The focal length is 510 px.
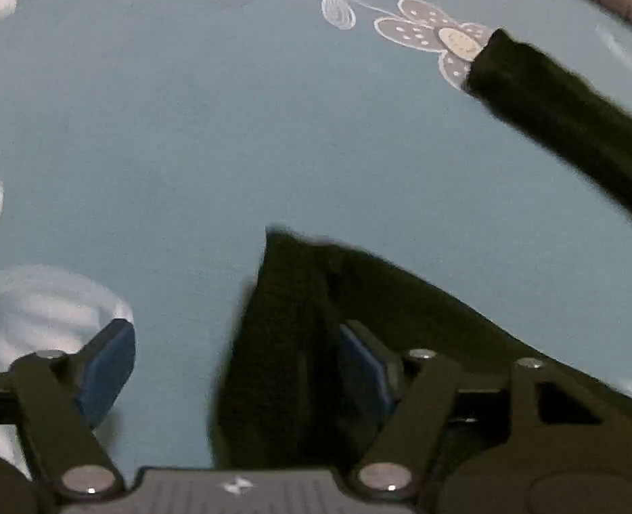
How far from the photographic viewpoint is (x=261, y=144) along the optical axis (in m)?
0.290

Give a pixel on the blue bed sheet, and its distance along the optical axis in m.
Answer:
(121, 107), 0.282 m

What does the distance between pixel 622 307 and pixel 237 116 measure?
280 mm

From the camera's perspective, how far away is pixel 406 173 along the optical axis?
0.306 metres

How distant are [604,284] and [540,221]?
6.2 cm

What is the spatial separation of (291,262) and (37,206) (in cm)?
13.1

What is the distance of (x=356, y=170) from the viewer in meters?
0.296

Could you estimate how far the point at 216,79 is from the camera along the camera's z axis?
319mm

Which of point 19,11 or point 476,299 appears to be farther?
point 19,11

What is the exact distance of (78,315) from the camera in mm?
200

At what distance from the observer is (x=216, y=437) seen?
0.592ft

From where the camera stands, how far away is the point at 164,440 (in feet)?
0.589

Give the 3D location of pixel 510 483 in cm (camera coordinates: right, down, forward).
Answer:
(3.0, 3.3, 6.5)

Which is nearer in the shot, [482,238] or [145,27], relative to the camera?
[482,238]

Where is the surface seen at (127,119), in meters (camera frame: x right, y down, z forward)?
(-0.111, -0.081, 0.277)

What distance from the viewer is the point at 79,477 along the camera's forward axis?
0.200 feet

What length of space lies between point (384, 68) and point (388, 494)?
0.365 metres

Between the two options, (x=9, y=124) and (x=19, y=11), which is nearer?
(x=9, y=124)
